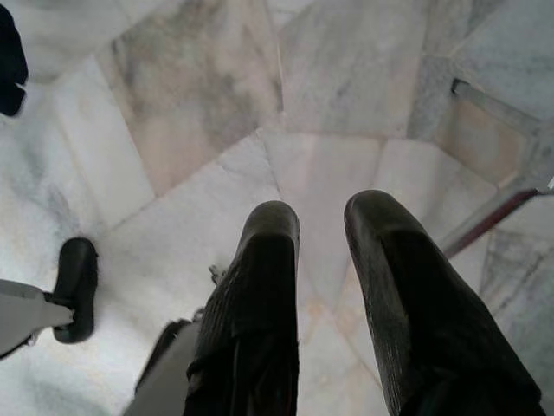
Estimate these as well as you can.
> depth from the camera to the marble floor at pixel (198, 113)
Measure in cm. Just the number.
66.9
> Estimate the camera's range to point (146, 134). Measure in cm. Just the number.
67.0
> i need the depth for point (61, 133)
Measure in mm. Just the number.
673
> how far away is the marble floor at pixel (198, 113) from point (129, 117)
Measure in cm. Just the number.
13.4
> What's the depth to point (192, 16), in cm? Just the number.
67.5
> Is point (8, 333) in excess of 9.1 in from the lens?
Yes.
